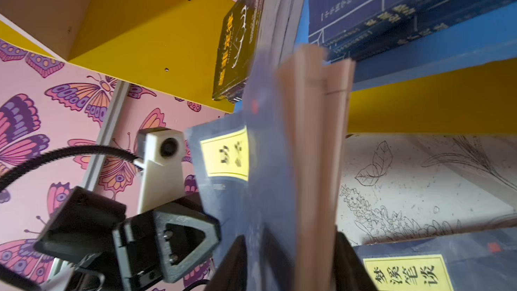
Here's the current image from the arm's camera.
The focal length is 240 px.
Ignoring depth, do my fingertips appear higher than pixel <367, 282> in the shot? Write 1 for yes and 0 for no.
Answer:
1.
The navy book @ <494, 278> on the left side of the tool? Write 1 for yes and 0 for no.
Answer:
0
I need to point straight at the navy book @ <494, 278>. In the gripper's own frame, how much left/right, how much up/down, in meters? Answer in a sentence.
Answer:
The sideways and vertical offset from the gripper's axis to the navy book @ <494, 278> is 0.150 m right and 0.088 m down.
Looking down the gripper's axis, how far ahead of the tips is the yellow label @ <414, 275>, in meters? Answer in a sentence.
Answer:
Along the tool axis, the yellow label @ <414, 275> sits beyond the tool tip by 0.069 m.
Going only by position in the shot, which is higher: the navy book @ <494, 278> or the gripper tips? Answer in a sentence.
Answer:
In the shot, the gripper tips appear higher than the navy book @ <494, 278>.
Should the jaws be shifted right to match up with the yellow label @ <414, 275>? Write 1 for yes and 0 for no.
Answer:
1
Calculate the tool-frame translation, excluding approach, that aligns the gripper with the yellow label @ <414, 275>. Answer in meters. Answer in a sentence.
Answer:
The alignment correction needed for the yellow label @ <414, 275> in the end effector's frame is 0.119 m right and 0.137 m down.
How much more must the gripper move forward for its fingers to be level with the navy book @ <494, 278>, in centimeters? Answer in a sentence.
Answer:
To be level with the navy book @ <494, 278>, the gripper must still advance 3.8 cm.
